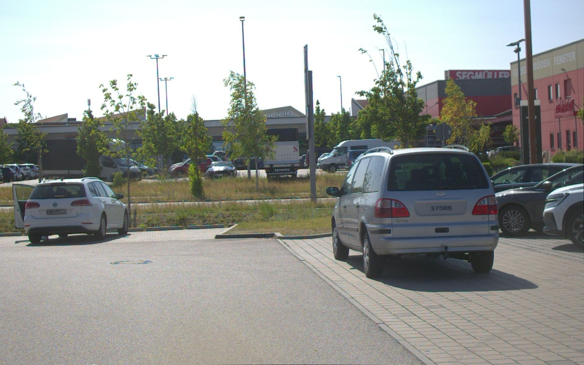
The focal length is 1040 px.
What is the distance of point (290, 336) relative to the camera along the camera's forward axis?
30.9 ft

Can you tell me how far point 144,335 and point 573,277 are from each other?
665 cm

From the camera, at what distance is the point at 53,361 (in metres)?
8.14

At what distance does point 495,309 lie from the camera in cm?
1099

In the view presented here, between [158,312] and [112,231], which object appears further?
[112,231]

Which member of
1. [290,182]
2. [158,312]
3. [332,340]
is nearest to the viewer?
[332,340]

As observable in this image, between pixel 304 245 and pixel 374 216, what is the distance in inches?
253

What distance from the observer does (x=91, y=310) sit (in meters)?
11.0

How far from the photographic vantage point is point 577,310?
35.3 ft

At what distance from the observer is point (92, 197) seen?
23392mm

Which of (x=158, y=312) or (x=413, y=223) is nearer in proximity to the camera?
(x=158, y=312)

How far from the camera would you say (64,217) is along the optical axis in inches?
916

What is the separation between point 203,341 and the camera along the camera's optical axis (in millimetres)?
9057

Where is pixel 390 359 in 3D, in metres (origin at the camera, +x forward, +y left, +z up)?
(8.23, -0.80, -1.42)

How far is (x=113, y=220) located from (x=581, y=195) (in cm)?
1137

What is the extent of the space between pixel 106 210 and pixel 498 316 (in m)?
14.7

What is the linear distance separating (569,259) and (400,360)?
8.64 meters

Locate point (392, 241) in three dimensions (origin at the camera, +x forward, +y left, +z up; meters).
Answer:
(13.43, -1.31, -0.80)

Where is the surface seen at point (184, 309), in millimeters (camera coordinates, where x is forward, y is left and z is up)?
(11157, 1130, -1387)

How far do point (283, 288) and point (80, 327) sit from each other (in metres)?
3.74

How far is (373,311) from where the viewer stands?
11109 mm

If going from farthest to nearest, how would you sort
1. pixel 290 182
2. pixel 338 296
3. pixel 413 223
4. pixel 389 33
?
pixel 290 182 → pixel 389 33 → pixel 413 223 → pixel 338 296

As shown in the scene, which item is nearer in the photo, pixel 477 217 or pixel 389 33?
pixel 477 217
